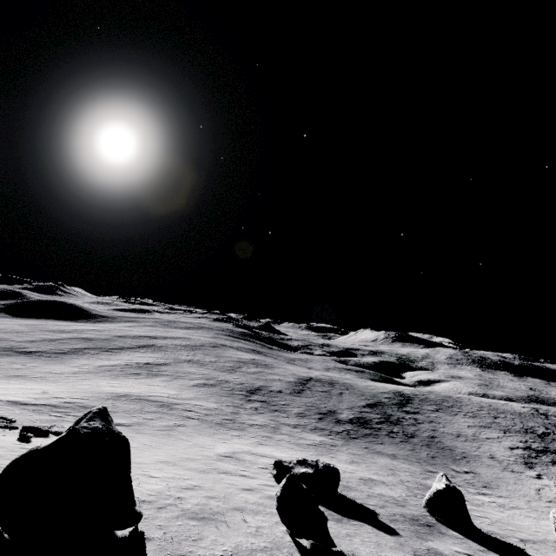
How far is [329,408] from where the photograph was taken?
1602 inches

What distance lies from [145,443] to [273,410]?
71.6 ft

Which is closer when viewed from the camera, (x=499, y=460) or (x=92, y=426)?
(x=92, y=426)

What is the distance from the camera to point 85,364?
49.2 metres

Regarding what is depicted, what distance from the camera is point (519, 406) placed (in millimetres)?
61125

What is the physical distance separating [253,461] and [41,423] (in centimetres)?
1277

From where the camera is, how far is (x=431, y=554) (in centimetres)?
1062

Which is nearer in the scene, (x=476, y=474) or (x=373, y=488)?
(x=373, y=488)

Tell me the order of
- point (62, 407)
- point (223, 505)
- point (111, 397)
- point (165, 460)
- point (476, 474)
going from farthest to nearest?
point (476, 474) > point (111, 397) > point (62, 407) > point (165, 460) > point (223, 505)

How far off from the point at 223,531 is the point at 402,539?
26.1ft

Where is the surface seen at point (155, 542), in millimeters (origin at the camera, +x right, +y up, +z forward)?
(-3042, -6546, 6879)

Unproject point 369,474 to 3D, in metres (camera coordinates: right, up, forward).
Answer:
(7.13, -15.32, 21.64)

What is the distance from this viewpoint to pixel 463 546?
1230cm

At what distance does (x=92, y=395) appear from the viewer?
2556 cm

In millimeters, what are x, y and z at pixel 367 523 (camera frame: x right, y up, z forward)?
(3896, -10635, 12047)

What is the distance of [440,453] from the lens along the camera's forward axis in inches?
1249

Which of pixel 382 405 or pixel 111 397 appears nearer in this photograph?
pixel 111 397

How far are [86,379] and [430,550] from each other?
4215cm

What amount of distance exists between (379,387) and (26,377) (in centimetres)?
6104

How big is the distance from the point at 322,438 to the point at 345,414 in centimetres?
1099

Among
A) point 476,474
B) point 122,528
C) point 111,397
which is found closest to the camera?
point 122,528

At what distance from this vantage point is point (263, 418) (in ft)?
104

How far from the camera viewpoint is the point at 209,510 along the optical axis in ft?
30.9
